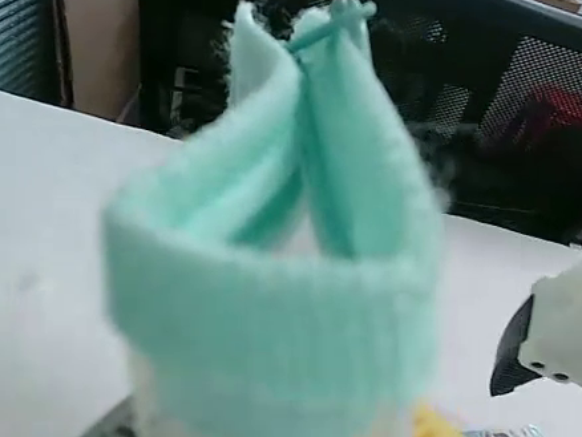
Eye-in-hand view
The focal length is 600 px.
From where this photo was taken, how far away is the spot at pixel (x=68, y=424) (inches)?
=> 12.2 inches
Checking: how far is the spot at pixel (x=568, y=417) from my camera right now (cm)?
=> 39.0 centimetres
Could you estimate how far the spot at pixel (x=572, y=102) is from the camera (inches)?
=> 23.5 inches
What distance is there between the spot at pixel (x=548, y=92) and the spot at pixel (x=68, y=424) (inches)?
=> 20.4 inches
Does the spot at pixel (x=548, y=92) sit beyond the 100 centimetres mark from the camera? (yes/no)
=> no
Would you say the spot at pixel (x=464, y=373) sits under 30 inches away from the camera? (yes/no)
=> yes
